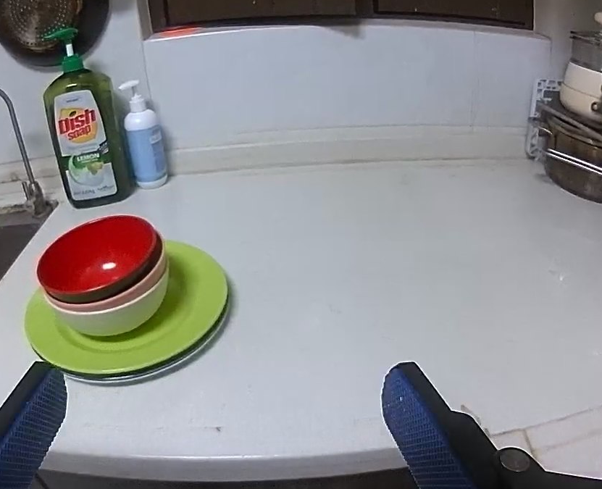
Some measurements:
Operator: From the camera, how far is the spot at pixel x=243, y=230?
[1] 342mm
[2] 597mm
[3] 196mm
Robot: 2
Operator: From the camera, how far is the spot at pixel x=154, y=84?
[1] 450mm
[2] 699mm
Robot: 2
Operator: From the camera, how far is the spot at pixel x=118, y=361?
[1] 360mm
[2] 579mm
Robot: 1
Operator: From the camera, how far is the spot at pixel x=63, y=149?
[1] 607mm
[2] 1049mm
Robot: 1
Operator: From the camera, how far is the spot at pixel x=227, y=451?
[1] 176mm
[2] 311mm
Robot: 2
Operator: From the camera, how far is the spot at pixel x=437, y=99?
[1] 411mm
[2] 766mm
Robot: 2
